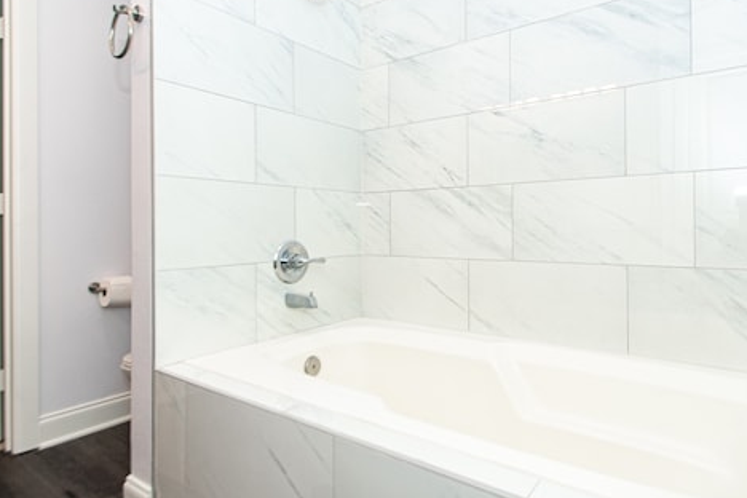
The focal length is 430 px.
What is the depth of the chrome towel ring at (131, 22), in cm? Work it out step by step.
Endpoints: (128, 4), (120, 59)
Actual size ≈ 17.0 cm
Apparent size = √((128 − 120)² + (59 − 4)²) = 56 px
Depth = focal length × actual size ÷ apparent size = 430 × 17.0 ÷ 56 = 130.5 cm
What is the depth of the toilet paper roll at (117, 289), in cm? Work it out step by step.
Endpoints: (98, 295), (131, 295)
Actual size ≈ 15.1 cm
Apparent size = 131 − 98 = 33 px
Depth = focal length × actual size ÷ apparent size = 430 × 15.1 ÷ 33 = 196.8 cm
